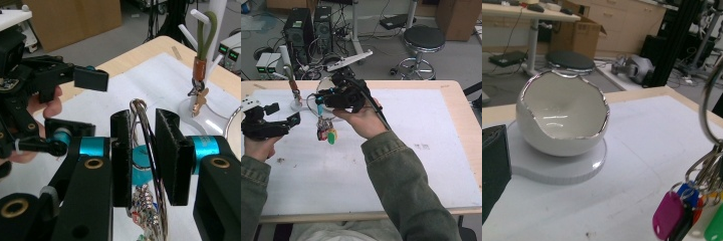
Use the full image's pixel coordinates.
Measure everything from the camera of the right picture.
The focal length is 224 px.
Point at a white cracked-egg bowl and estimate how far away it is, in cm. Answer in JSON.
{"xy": [562, 120], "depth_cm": 38.0}
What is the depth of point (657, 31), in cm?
345.7
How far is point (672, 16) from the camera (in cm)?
338.8
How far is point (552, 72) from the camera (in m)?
0.324
